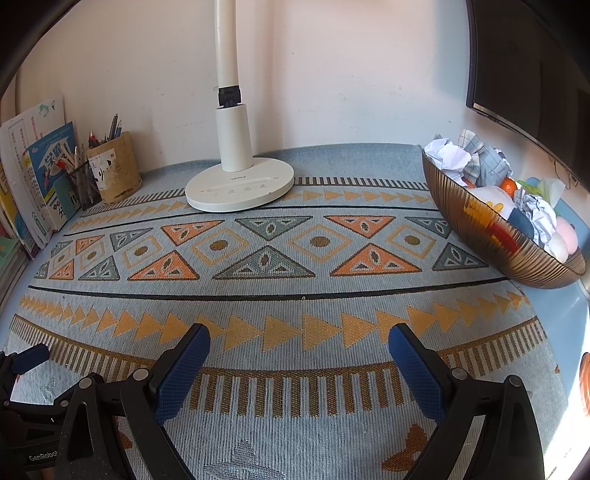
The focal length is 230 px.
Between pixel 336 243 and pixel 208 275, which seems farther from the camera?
pixel 336 243

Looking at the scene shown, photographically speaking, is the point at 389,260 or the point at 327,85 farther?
the point at 327,85

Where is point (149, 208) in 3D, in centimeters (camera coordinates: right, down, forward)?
(-22.8, -8.2, 28.7)

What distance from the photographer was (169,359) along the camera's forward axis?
0.070 metres

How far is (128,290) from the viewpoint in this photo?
0.174 metres

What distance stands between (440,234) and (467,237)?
55mm

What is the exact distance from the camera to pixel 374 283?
18.0 cm

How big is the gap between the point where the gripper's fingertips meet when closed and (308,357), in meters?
0.026

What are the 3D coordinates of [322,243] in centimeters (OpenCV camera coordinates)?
(2.3, -1.8, 21.8)

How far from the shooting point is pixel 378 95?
0.295 meters

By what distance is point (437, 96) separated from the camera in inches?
10.89

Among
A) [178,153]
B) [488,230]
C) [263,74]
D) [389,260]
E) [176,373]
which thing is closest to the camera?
[176,373]

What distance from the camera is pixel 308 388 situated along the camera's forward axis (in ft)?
0.400

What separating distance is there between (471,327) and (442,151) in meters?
0.157

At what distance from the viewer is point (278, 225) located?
9.39 inches

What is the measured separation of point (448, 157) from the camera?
0.525ft

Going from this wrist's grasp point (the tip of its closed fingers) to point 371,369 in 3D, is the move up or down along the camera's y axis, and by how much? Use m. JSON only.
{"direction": "down", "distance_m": 0.032}

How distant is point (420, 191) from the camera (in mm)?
305

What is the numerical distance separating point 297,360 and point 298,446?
0.056 metres

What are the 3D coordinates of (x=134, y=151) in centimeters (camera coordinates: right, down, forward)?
(-33.5, -22.6, 33.4)

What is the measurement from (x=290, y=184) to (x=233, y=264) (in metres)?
0.141

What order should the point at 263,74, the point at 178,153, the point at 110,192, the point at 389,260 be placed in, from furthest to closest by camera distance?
the point at 178,153 → the point at 110,192 → the point at 263,74 → the point at 389,260

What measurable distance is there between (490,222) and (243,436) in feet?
0.751

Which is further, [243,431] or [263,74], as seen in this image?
[263,74]

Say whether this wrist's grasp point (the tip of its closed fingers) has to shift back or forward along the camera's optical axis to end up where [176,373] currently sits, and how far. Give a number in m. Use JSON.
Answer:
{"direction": "back", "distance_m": 0.061}

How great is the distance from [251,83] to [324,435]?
438mm

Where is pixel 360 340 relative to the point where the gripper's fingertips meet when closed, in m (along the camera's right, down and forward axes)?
(0.041, 0.017, 0.015)
